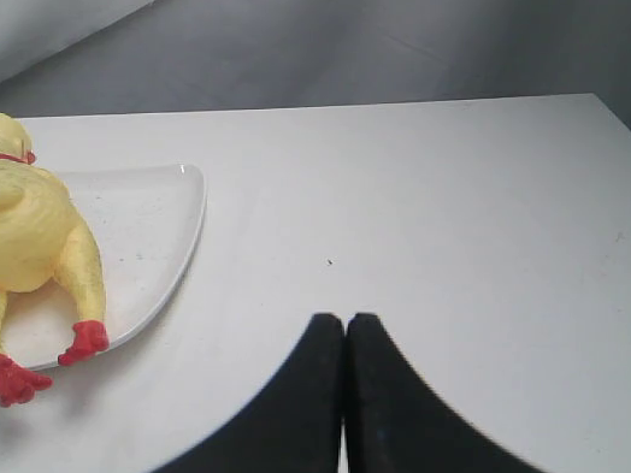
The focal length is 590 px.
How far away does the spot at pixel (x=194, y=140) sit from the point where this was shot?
About 24 in.
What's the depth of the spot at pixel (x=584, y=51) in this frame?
About 33 in.
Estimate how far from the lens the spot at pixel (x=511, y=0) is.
About 32 in.
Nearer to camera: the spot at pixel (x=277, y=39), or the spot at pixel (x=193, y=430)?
The spot at pixel (x=193, y=430).
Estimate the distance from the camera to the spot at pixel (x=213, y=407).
About 13 in.
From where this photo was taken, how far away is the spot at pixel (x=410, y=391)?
About 3 in.
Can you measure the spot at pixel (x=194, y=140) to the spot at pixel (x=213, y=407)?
About 13 in.
